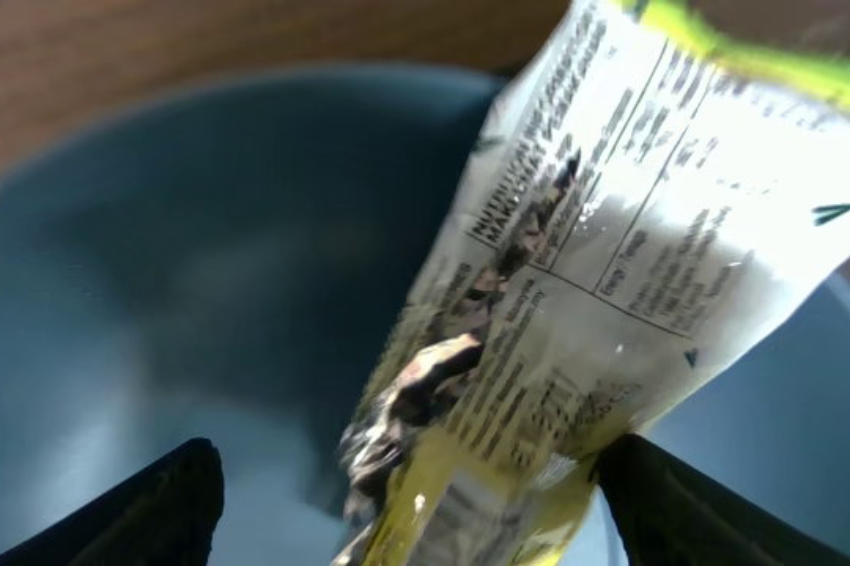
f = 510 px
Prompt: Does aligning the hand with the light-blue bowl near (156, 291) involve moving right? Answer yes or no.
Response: No

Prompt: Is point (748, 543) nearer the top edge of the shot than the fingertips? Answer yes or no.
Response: No.

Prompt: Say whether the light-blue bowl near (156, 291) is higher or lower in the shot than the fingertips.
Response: The light-blue bowl near (156, 291) is higher in the shot.

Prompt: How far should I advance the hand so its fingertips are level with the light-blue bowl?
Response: It's 2.9 cm.

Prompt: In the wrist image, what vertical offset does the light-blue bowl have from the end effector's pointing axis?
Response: A correction of 2.2 cm up.

